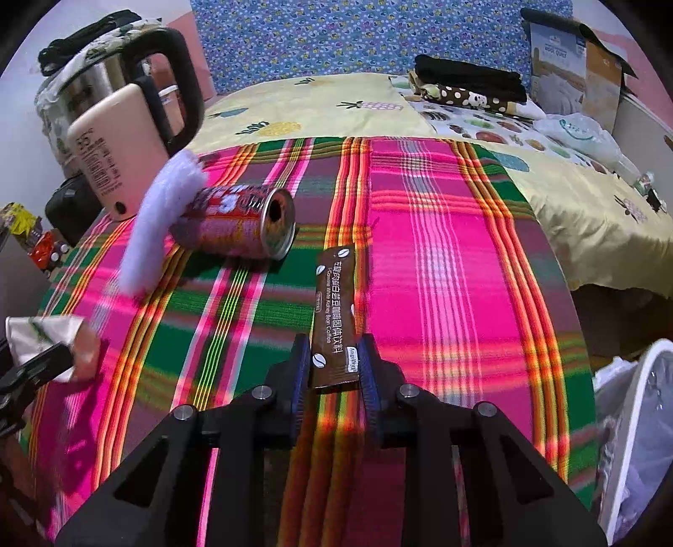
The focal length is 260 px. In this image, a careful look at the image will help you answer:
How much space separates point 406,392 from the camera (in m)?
0.08

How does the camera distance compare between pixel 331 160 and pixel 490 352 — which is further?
pixel 331 160

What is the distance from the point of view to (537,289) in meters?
0.14

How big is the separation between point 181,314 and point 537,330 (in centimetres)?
23.1

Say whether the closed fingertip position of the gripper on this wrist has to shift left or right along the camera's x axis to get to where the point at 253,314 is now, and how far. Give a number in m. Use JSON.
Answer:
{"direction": "left", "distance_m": 0.047}

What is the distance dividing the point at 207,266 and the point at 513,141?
2.310ft

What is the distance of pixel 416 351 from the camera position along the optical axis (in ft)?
0.41

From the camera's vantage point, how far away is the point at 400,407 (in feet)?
0.24

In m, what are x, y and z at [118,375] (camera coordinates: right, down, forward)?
(-0.149, 0.068, 0.127)

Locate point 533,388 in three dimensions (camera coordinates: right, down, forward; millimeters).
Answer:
(112, 60, 100)

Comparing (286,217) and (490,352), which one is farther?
(286,217)

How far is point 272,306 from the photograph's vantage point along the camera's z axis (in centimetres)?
15.2

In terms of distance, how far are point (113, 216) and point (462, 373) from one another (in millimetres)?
401

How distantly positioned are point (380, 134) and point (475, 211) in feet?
1.22

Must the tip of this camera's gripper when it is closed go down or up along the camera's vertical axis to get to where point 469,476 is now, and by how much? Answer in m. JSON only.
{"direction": "down", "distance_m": 0.021}

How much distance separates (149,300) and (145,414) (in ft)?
0.29

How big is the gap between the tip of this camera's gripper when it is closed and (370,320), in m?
0.03

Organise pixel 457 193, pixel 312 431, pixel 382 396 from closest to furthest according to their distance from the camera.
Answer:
1. pixel 382 396
2. pixel 312 431
3. pixel 457 193

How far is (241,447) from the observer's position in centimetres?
5.4

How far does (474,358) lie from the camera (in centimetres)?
11.8

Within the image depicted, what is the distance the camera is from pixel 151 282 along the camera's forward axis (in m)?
0.16

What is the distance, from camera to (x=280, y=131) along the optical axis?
0.53m

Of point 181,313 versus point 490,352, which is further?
point 181,313

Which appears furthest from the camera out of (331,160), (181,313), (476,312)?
(331,160)

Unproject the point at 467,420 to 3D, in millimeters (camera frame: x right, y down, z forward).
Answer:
(42, 44, 63)

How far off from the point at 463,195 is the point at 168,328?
0.841 feet

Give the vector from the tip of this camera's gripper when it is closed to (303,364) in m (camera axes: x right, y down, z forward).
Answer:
(-0.012, -0.003, -0.031)
